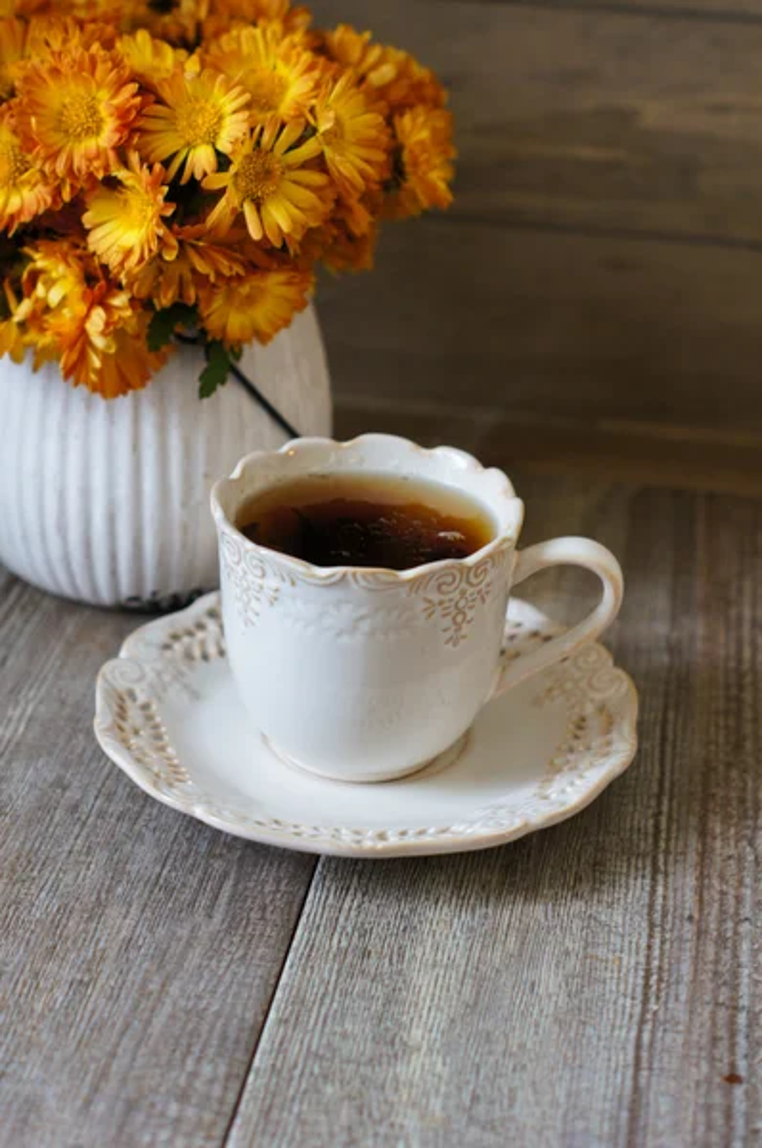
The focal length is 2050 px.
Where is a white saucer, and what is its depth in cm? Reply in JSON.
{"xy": [387, 819], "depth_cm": 56.5}
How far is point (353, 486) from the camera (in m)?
0.60
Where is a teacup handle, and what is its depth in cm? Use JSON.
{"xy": [582, 628], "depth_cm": 59.0}
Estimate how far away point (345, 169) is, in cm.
59.4
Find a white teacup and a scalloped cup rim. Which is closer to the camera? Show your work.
White teacup: pixel (381, 626), depth: about 54.8 cm
Scalloped cup rim: pixel (380, 441), depth: about 60.4 cm
Depths: 54.8 < 60.4
Answer: white teacup
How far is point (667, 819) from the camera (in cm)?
58.8
